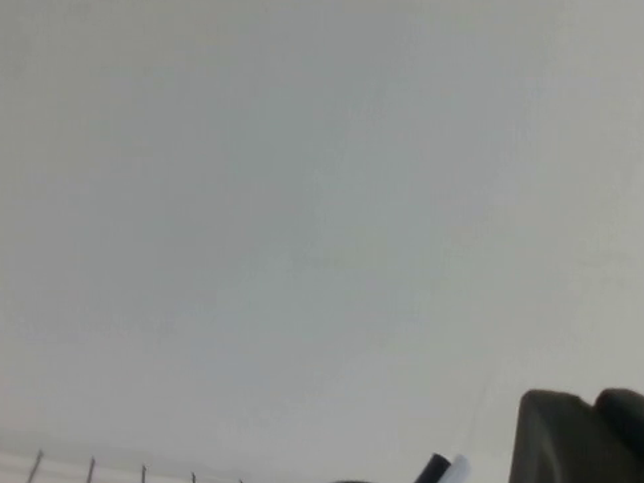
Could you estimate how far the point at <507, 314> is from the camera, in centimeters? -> 81.9 cm
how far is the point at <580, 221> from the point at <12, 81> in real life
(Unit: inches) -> 21.6 in
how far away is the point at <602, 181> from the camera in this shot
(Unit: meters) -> 0.814 m
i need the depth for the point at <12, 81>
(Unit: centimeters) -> 69.6 cm
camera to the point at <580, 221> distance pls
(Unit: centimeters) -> 81.7 cm
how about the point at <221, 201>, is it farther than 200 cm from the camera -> no
